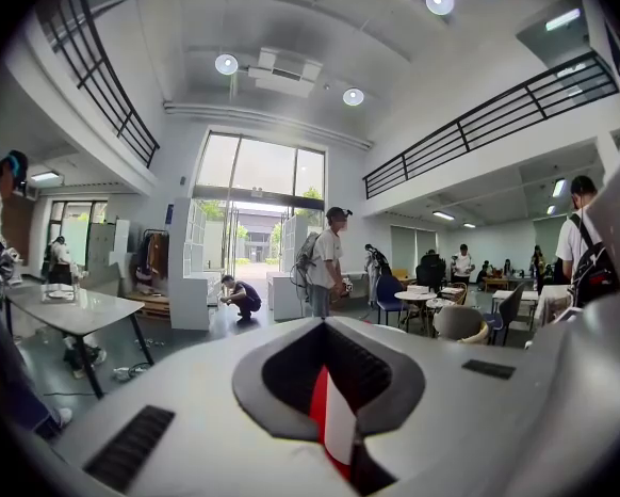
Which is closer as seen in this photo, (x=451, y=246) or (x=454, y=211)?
(x=454, y=211)

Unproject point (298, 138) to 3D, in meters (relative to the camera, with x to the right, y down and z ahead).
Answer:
(-0.330, -3.083, 3.931)

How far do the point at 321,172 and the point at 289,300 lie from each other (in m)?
3.66

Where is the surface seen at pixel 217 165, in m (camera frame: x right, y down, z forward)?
(-2.362, -2.078, 3.492)

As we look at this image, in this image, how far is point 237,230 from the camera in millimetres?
3899

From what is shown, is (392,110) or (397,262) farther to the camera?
(397,262)

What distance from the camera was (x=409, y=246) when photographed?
5343 millimetres

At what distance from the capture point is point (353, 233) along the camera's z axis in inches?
176.47

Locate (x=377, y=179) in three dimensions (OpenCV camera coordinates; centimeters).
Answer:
(197.2, -200.1, 423.0)

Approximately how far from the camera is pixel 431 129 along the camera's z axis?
2502 mm

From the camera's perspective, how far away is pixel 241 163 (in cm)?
371.2

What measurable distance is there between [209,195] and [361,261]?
4.41 metres

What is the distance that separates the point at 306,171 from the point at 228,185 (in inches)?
84.80

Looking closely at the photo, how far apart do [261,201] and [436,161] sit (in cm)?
421.2

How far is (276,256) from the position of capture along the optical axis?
4.24 m

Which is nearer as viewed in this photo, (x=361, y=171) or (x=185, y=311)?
(x=185, y=311)

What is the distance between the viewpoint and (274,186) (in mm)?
4000

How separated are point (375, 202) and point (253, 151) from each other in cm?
366.2

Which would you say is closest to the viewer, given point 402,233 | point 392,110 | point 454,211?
point 392,110

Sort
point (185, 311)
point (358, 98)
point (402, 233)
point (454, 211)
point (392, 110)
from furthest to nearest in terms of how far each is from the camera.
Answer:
point (402, 233) > point (454, 211) > point (392, 110) > point (358, 98) > point (185, 311)

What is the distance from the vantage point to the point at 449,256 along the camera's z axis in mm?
5748

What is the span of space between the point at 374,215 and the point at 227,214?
421.8cm

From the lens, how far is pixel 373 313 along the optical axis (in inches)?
124.05
